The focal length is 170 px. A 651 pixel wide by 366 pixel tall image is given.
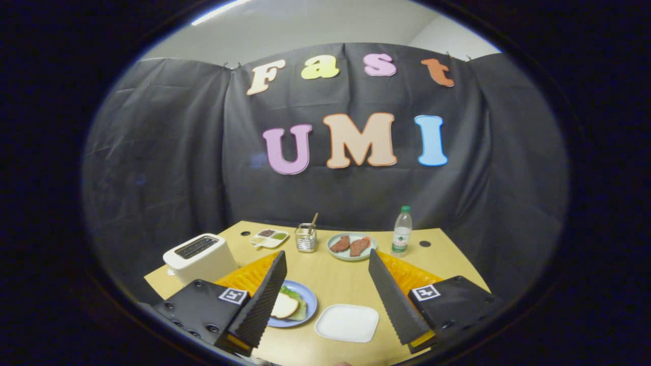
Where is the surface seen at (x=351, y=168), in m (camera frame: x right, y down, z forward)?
(0.107, -0.121, 0.806)

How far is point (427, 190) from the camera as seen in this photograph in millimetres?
740

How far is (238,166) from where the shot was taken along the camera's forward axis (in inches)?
37.14

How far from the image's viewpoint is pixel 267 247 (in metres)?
0.650

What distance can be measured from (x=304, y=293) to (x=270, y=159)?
785 millimetres

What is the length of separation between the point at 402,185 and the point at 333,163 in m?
0.363

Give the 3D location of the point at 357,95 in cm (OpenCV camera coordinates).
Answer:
(13.7, -53.9, 70.0)

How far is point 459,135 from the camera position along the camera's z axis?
627 millimetres

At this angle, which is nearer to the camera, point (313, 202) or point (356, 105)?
point (356, 105)

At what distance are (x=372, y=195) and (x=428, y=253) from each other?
0.426 meters

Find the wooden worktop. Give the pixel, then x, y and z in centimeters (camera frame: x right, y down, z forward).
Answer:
(336,282), at (2.1, 34.1, 45.4)

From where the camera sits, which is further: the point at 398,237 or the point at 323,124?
the point at 323,124

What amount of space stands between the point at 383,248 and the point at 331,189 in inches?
16.60

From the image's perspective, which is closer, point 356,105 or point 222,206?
point 356,105

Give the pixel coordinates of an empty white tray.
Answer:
(347,323)

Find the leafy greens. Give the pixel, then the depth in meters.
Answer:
[294, 296], 0.363 meters

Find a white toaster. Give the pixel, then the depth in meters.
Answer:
(199,258), 0.293 meters

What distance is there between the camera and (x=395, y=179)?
2.524 feet

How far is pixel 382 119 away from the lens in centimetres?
70.6

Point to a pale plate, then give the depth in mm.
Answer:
(339, 254), 606 mm

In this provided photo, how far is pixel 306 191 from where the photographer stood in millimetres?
893

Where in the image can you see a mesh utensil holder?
(306, 238)

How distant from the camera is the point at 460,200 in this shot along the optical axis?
27.47 inches
